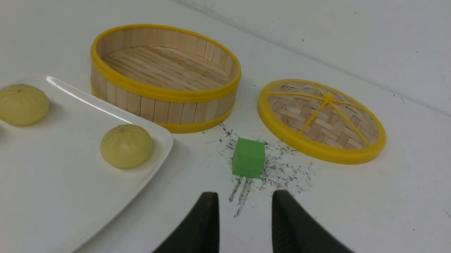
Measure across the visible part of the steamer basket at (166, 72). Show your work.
Physical span ≈ 22.2 cm
Edges: (94, 39), (232, 105)
Span in pixels = sqrt((232 - 94)^2 + (105 - 39)^2) = 153 px
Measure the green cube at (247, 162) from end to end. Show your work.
Physical span ≈ 4.6 cm
Edges: (245, 176), (252, 140)
Span in pixels = sqrt((252 - 245)^2 + (176 - 140)^2) = 37 px
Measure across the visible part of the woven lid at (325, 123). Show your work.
Physical span ≈ 21.0 cm
Edges: (260, 94), (381, 149)
Span in pixels = sqrt((381 - 260)^2 + (149 - 94)^2) = 133 px
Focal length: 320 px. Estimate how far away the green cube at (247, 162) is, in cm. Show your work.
Depth = focal length * physical span / span in pixels = 320 * 4.6 / 37 = 39.8 cm
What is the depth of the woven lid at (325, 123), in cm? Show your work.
Depth = focal length * physical span / span in pixels = 320 * 21.0 / 133 = 50.5 cm
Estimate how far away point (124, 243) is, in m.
0.30
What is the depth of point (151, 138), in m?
0.40
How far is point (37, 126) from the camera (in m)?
0.39
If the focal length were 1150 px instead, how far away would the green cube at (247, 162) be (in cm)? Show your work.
Depth = focal length * physical span / span in pixels = 1150 * 4.6 / 37 = 143.0 cm
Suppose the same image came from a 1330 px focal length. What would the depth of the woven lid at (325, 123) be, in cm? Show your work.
Depth = focal length * physical span / span in pixels = 1330 * 21.0 / 133 = 210.0 cm
